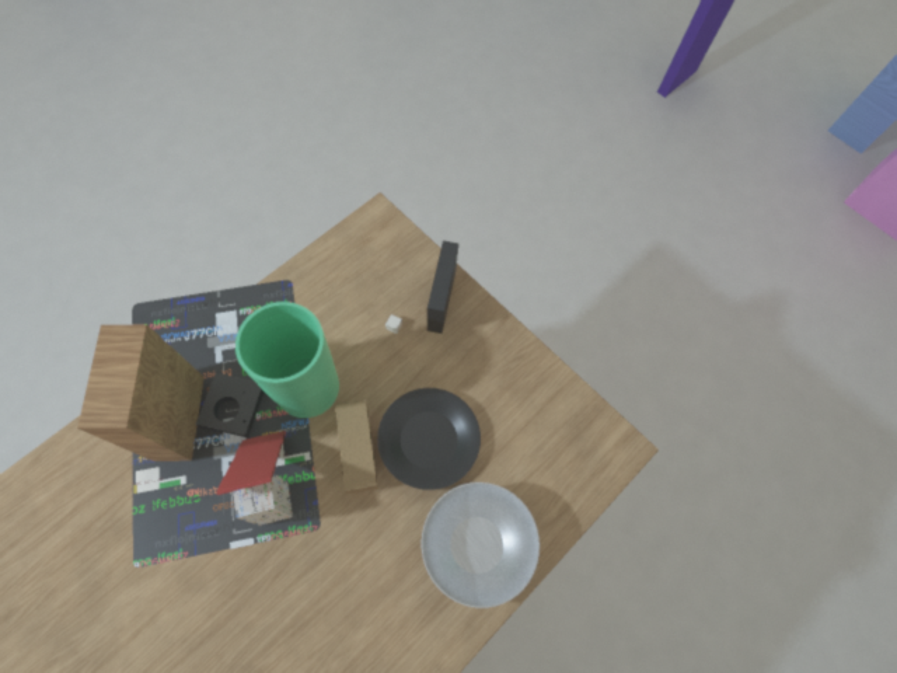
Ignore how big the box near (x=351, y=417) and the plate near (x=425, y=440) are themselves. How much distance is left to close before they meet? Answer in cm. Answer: 0.9
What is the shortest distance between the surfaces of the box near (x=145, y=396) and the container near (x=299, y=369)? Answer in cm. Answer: 11.5
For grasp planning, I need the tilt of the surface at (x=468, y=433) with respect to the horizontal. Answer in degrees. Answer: 27
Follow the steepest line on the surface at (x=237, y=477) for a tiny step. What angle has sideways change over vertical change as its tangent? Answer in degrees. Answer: 33
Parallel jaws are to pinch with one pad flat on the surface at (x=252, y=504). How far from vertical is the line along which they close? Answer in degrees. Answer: 1
